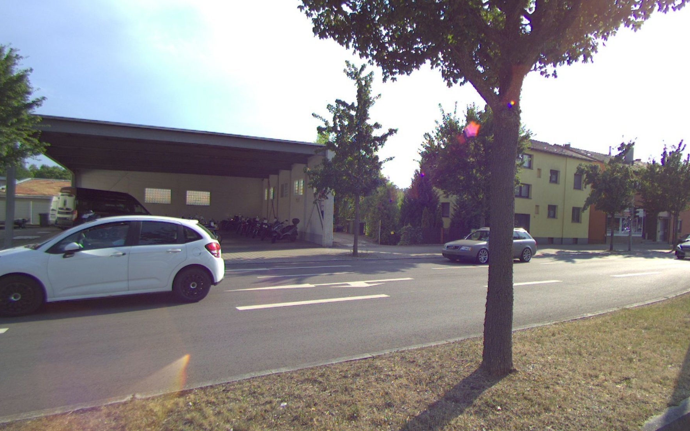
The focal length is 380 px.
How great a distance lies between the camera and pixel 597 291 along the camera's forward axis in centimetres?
866

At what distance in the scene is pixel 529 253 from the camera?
55.6ft

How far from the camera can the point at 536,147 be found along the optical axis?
1164 inches

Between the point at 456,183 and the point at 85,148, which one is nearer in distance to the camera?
the point at 456,183

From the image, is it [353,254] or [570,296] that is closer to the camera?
[570,296]

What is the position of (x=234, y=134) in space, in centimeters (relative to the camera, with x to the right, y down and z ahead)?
(-510, -357, 1797)

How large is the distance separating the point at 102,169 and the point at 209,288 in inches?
1196

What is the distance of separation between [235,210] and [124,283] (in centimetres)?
3117

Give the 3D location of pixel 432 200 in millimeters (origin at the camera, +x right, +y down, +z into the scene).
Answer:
(6949, -1135, 30246)

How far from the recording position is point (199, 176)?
35.6 metres

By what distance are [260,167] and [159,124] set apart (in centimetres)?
1464

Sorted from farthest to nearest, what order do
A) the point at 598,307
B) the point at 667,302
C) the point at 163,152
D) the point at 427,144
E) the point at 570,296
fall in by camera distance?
1. the point at 163,152
2. the point at 427,144
3. the point at 570,296
4. the point at 667,302
5. the point at 598,307

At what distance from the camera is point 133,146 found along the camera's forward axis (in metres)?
19.6

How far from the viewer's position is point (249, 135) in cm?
1828

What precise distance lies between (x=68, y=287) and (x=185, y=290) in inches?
77.2

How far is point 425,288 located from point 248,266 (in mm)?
3845

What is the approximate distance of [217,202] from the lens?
36241 mm

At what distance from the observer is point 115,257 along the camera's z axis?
21.2ft

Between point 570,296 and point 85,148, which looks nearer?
point 570,296

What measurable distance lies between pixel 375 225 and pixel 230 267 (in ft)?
63.5

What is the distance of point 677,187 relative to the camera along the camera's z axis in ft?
101

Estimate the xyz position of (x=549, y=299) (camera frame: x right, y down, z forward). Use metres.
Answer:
(4.07, 1.61, 7.47)

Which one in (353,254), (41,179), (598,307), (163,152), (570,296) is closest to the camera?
(598,307)
